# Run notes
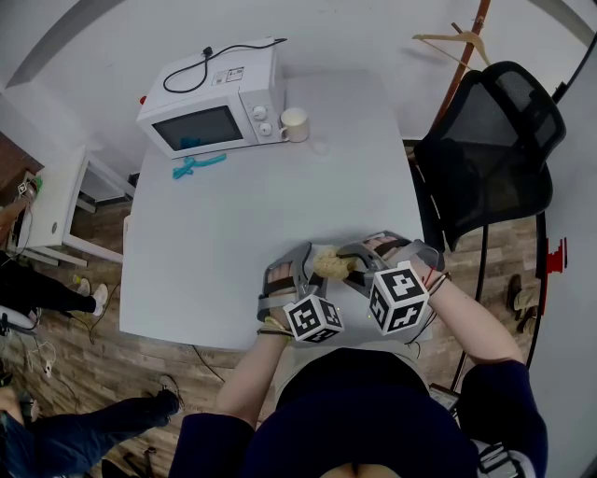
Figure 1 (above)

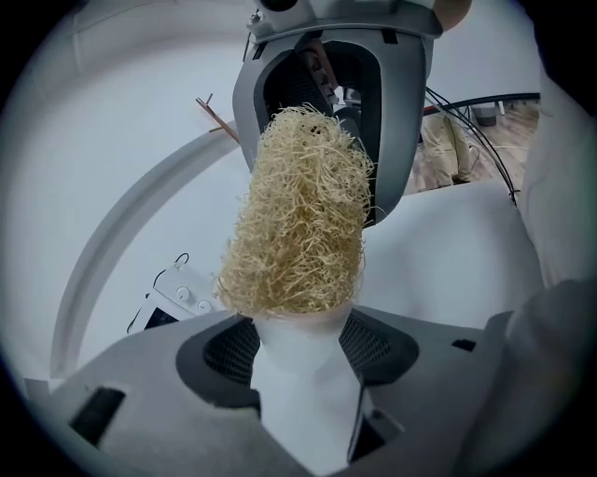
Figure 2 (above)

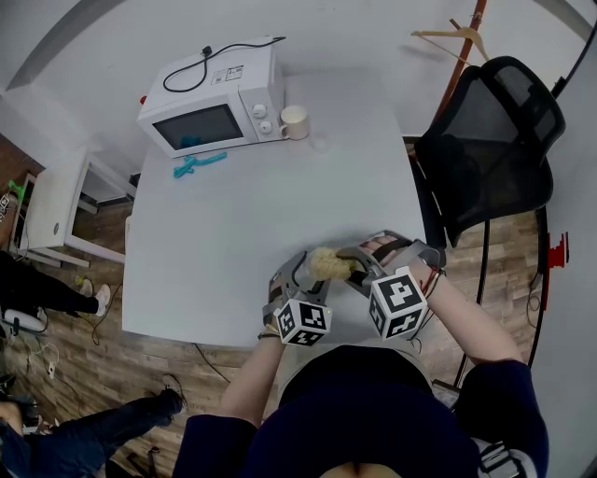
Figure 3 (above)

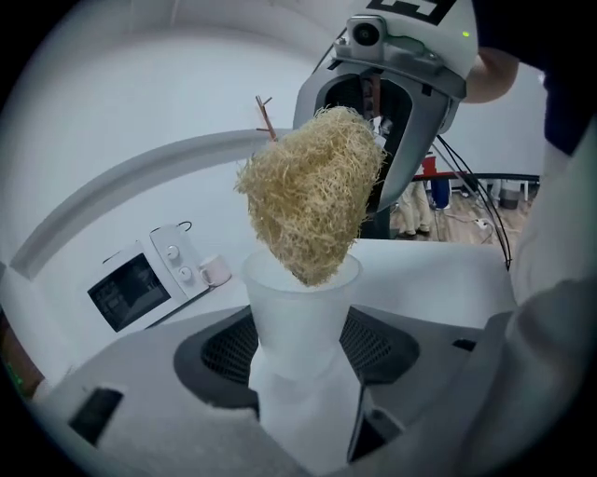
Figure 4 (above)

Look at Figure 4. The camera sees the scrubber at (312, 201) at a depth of 5 cm.
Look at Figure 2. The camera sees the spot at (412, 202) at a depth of 24 cm.
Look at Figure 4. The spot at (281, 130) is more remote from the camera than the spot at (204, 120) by 34 cm.
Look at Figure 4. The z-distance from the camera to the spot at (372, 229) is 59 cm.
